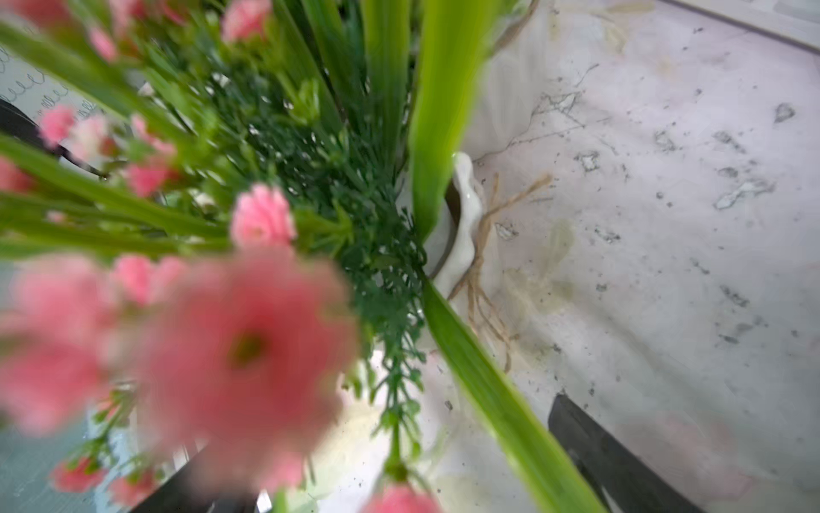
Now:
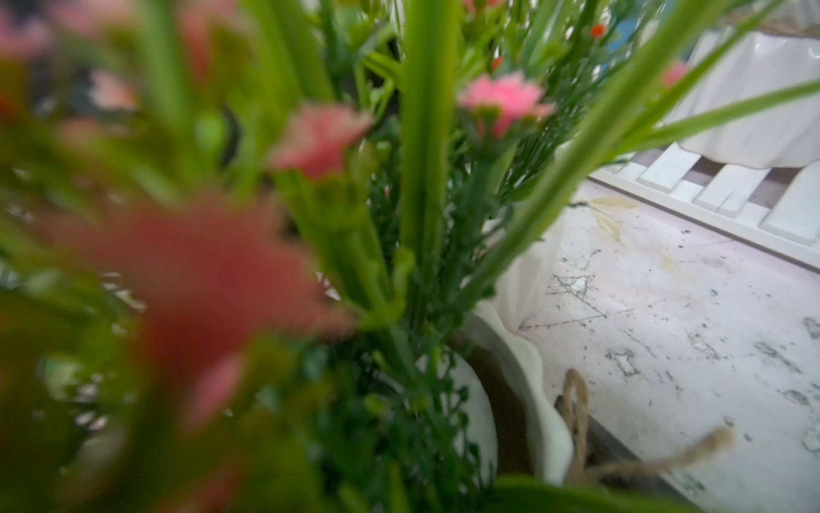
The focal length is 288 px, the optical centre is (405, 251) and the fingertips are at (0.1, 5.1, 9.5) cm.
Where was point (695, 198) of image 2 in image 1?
out of view
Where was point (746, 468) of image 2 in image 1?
[657, 223]
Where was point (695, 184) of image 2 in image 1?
out of view
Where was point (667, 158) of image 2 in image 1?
out of view
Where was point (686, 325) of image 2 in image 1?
[657, 125]
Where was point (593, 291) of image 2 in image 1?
[579, 105]
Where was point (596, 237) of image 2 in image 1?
[599, 51]
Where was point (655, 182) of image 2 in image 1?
out of view
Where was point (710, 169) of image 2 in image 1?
out of view
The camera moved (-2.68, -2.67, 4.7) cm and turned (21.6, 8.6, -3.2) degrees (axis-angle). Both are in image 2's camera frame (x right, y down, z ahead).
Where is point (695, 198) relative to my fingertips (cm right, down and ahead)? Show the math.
Match in image 1: out of view, so can't triangulate
Depth ≈ 17.7 cm
Right of the camera ≈ 17.9 cm
Down from the camera ≈ -3.0 cm
From the fingertips = (right, down, depth) - fingertips = (17.9, -3.0, 17.7) - (0.1, 5.1, 9.5) = (17.8, -8.1, 8.2) cm
If I closed now, would that point be between the fingertips? no
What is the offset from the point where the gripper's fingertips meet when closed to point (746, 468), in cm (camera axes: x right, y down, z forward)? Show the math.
Match in image 1: (657, 223)
Lens distortion: small
With the camera's turn undone = (657, 223) rotated by (-21.6, -8.6, 3.2) degrees = (596, 343)
Parallax in x = 596 - 746 = -150 px
Pixels from centre = 596 - 405 = 191 px
Depth = (focal length * move right - pixels from centre * move ahead) / parallax = (288 * (-2.68) - 191 * 4.7) / (-150) = (-771.84 - 897.7) / (-150) = -1669.54 / (-150) = 11.1 cm
Right of the camera ≈ 13.2 cm
Down from the camera ≈ 7.8 cm
From the fingertips = (right, down, depth) - fingertips = (13.2, 7.8, 11.1) - (0.1, 5.1, 9.5) = (13.1, 2.7, 1.6) cm
If I closed now, would that point be between the fingertips? no
